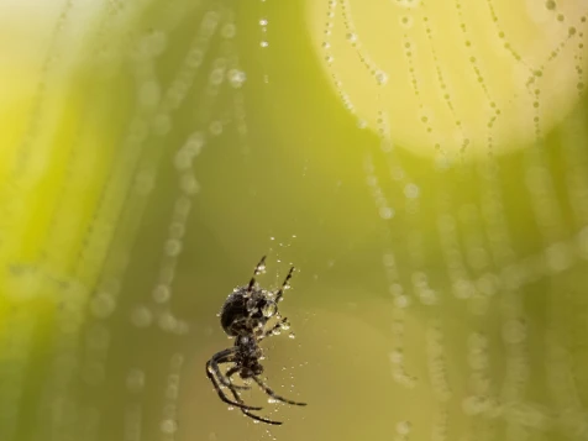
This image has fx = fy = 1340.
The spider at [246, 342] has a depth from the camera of 14 cm.
